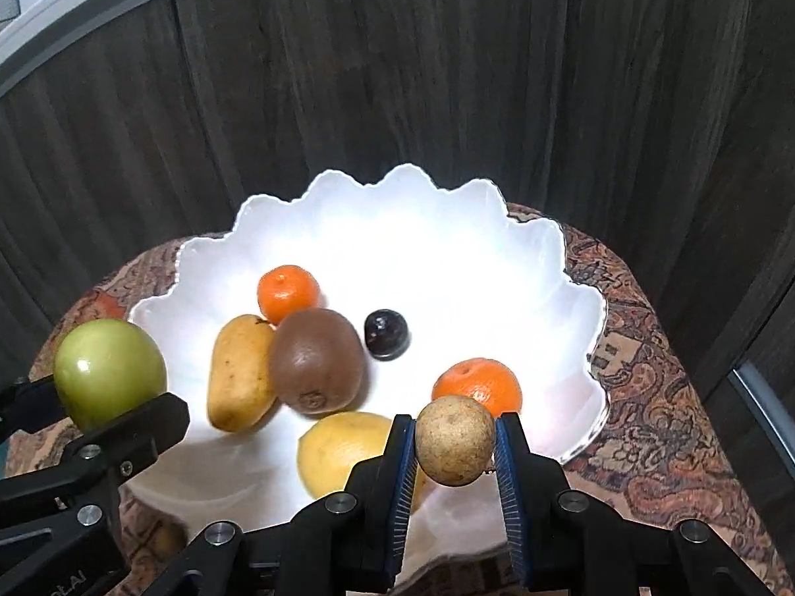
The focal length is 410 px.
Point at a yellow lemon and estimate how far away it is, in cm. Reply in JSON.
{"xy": [336, 442], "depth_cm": 16.4}
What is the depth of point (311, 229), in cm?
29.4
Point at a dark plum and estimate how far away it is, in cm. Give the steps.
Pixel: (384, 326)
Opposite edges: (386, 309), (386, 359)
Apparent size = 359 − 309 = 50 px
True size ≈ 3.1 cm
Distance = focal length × true size / apparent size = 410 × 3.1 / 50 = 25.4 cm
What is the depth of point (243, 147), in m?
0.40
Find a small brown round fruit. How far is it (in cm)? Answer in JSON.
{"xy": [454, 428], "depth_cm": 10.5}
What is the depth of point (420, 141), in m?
0.47
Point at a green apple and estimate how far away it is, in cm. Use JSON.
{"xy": [110, 365], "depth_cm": 9.7}
